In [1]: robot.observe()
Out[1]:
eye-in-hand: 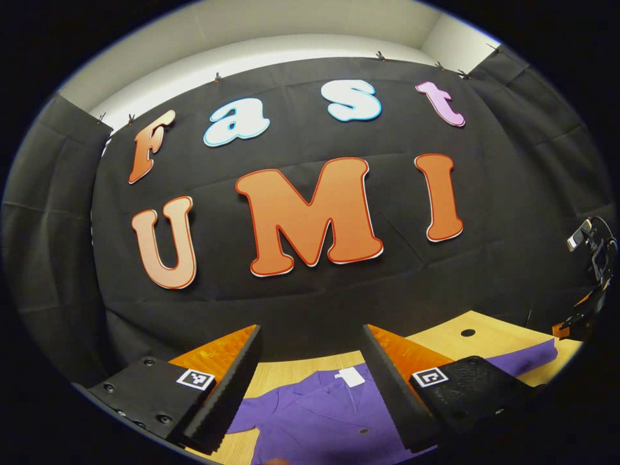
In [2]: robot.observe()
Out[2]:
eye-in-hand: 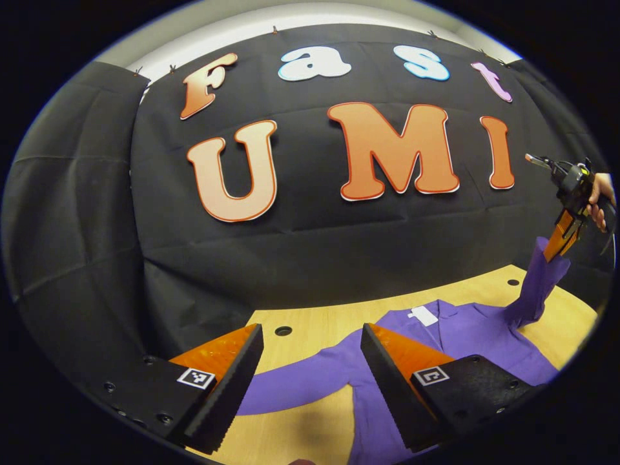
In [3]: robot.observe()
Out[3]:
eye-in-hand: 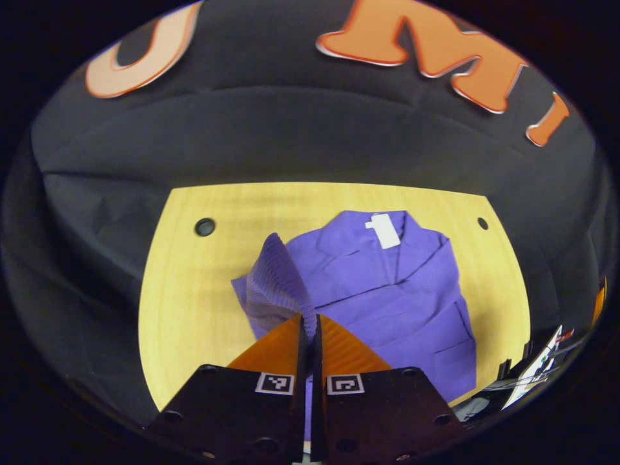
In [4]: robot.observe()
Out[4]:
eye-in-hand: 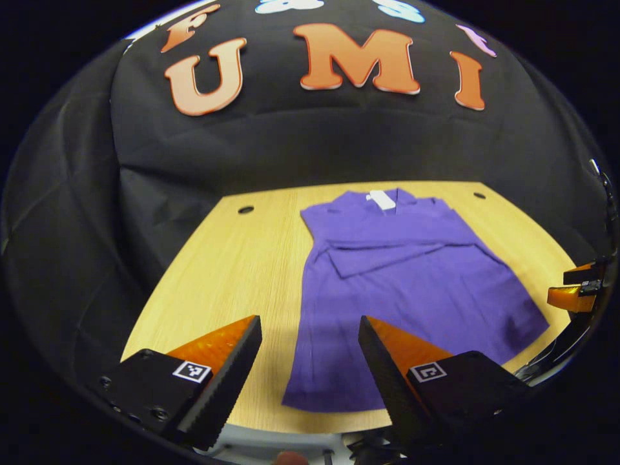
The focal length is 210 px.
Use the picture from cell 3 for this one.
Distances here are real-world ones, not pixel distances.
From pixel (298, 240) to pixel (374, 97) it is 36 cm.
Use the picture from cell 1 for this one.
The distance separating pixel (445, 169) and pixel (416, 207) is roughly 20 cm.
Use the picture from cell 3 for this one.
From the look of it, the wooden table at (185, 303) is 34 cm from the camera.
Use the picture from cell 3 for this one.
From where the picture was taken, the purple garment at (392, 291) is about 38 cm away.
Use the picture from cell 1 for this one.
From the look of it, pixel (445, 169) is 56 cm from the camera.
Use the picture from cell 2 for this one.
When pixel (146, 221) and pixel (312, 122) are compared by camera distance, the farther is pixel (146, 221).
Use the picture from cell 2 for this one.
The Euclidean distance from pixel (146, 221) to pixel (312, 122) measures 73 cm.
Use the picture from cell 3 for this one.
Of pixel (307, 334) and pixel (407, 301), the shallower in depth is pixel (307, 334).
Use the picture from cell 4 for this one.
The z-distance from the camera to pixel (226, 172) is 69 cm.
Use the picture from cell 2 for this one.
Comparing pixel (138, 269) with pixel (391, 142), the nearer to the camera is pixel (391, 142).
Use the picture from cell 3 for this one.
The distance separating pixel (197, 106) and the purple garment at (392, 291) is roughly 53 cm.
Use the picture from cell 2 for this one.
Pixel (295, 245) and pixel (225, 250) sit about 24 cm from each other.
